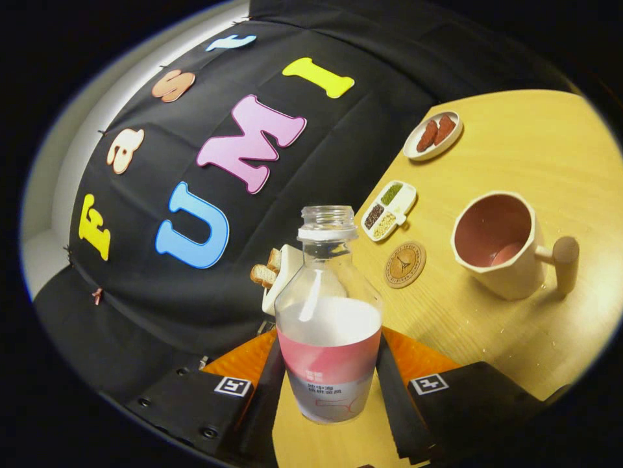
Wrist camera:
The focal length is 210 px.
Which is nearer to us in this shot, pixel (320, 129) or the round cork coaster at pixel (405, 264)? The round cork coaster at pixel (405, 264)
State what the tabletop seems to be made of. The tabletop seems to be made of light-coloured wood.
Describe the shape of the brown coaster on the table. The coaster is round and flat.
Please report the distance between the lens and pixel (220, 127). Answer in centimeters. Round it. About 61 cm
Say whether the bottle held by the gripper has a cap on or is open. The bottle is open, with no cap on it.
